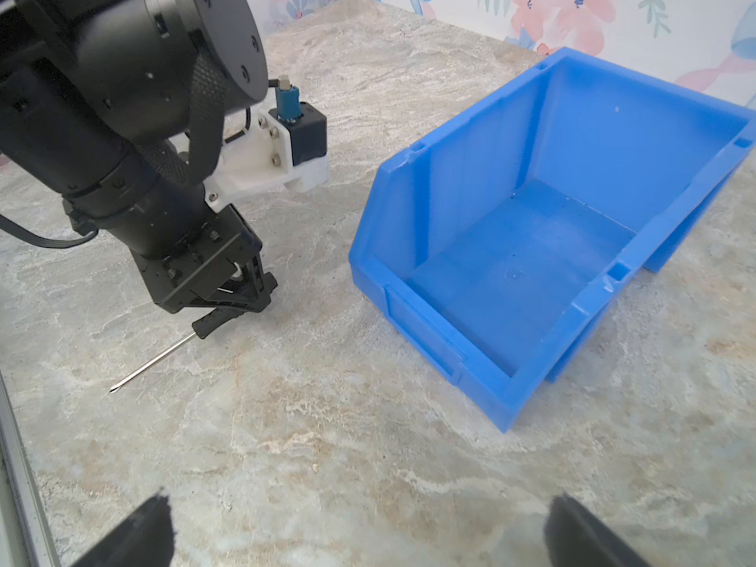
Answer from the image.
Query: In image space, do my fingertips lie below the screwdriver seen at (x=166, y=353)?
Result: Yes.
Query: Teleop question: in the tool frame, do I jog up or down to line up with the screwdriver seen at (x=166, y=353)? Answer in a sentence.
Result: In the end effector's frame, the vertical direction toward the screwdriver seen at (x=166, y=353) is down.
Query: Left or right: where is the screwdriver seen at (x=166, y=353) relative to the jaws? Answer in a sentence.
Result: The side of the gripper that the screwdriver seen at (x=166, y=353) is on is the left.
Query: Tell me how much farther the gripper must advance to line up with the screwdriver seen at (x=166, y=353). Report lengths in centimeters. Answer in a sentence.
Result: Projected onto the approach axis, the distance from the fingertips to the screwdriver seen at (x=166, y=353) comes to 21.5 cm.
